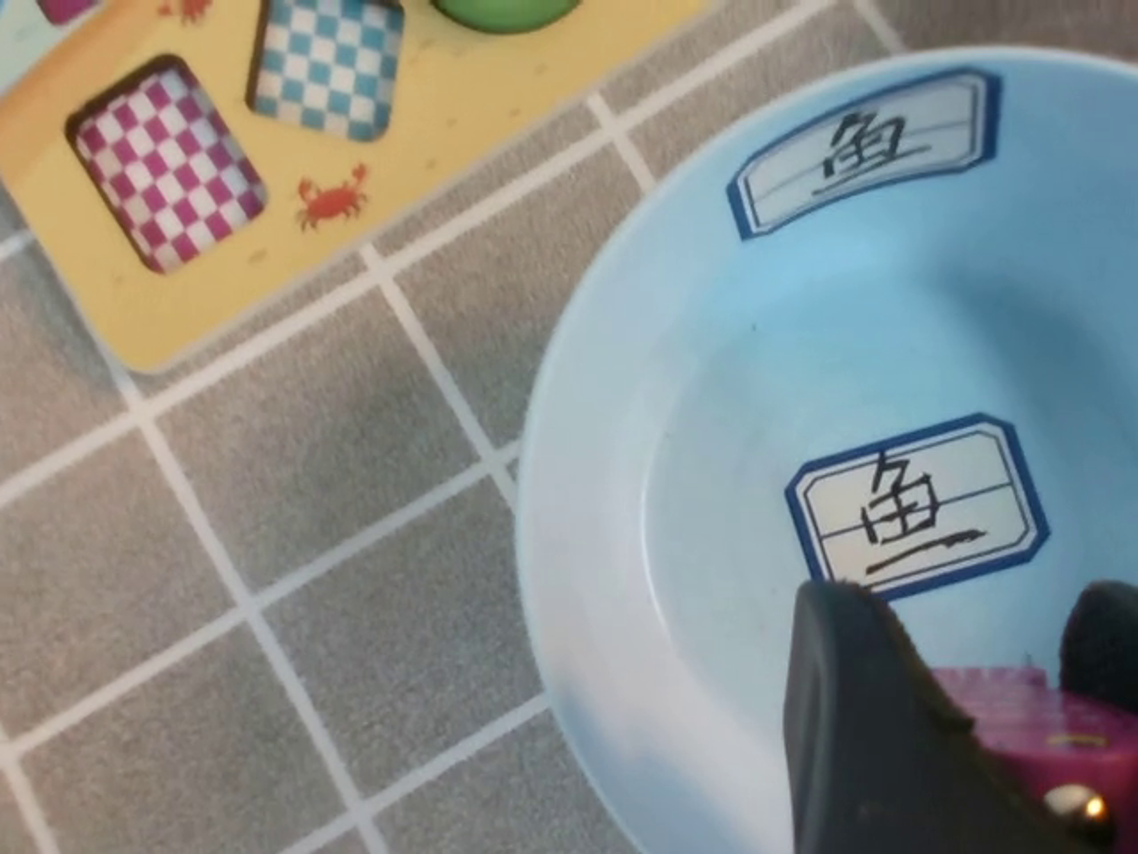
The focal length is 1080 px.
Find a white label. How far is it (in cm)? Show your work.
Position in the image: (930, 125)
Endpoints: (730, 192), (995, 107)
Size in pixels = sqrt((995 - 730)**2 + (192 - 107)**2) = 278 px
Actual size ~ 3.7 cm
Depth = focal length * actual size / size in pixels = 1080 * 3.7 / 278 = 14.4 cm
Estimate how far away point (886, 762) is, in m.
0.075
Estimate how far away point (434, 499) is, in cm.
18.3
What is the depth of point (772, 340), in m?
0.179
